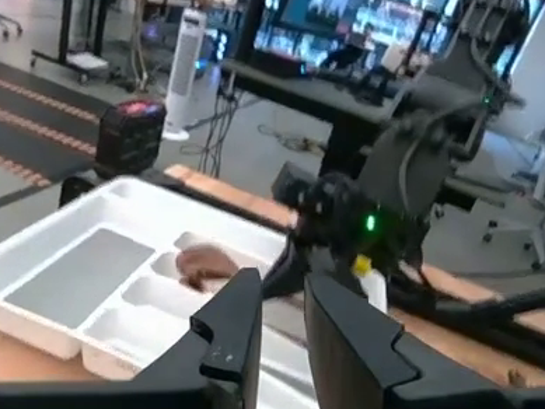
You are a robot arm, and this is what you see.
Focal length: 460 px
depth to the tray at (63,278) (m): 0.484
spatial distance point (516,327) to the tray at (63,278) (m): 0.596
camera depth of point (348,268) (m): 0.377
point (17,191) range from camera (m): 2.159
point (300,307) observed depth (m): 0.524
